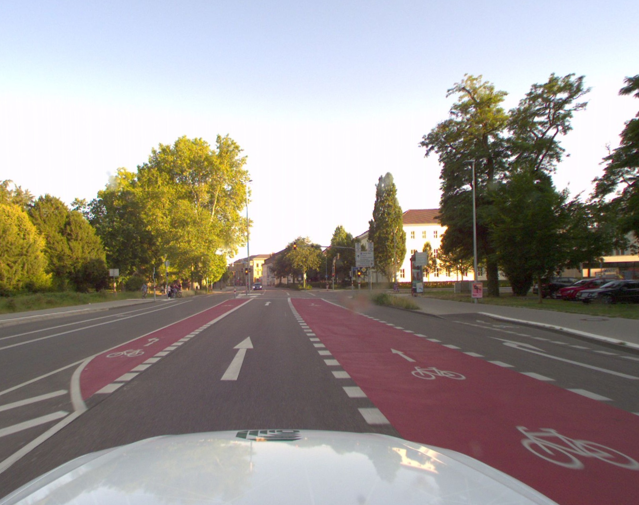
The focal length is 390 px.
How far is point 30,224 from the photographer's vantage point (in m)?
51.6

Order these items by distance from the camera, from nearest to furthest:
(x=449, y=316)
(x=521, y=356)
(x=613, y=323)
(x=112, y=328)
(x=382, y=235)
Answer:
1. (x=521, y=356)
2. (x=112, y=328)
3. (x=613, y=323)
4. (x=449, y=316)
5. (x=382, y=235)

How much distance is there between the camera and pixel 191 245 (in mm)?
55720

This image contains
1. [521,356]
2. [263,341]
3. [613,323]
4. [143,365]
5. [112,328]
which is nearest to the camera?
[143,365]

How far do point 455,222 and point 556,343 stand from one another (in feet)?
72.9

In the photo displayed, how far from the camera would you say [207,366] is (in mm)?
6568

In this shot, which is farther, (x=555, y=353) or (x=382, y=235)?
(x=382, y=235)

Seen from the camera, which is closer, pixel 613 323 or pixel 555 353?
pixel 555 353

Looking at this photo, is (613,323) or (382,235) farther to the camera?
(382,235)

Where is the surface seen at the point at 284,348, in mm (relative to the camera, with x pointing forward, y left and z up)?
(8524, 832, -2126)

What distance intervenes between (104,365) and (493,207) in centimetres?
3018

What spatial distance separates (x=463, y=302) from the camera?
25459 millimetres

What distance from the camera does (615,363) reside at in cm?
809

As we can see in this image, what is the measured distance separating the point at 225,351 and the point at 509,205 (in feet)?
76.9

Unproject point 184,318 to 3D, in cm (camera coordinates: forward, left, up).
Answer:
(1589, 587, -280)

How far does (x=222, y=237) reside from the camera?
70.4 meters

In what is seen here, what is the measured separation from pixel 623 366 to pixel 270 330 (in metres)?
8.13

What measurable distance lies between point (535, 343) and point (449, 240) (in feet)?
75.3

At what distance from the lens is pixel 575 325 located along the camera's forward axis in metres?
13.8

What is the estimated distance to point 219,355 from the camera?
24.9 feet

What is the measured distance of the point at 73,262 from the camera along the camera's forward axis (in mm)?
53613

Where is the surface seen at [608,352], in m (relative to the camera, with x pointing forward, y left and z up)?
(9.45, -6.22, -2.21)

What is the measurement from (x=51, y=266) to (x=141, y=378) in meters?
57.6
